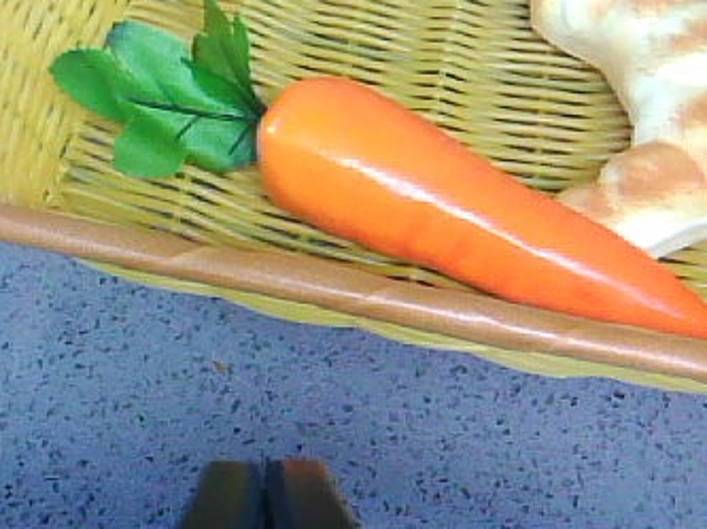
The vector from the toy carrot @ (459, 202) to the point at (682, 54) has a length of ninety-four millimetres.
The actual distance between the point at (342, 124) and the bread roll @ (682, 120) is close to ninety-nine millimetres.
The Euclidean distance from the point at (572, 340) to the point at (665, 228) measures seventy-eight millimetres.
The Euclidean distance from the point at (389, 440) to the point at (455, 419) measures twenty millimetres.
The range from the camera to the bread roll @ (682, 120) is three hundred nine millimetres.
Comparing the point at (682, 54) with the point at (404, 179), the nearer to the camera is the point at (404, 179).
In camera coordinates, the toy carrot @ (459, 202) has a depth of two hundred seventy-five millimetres.
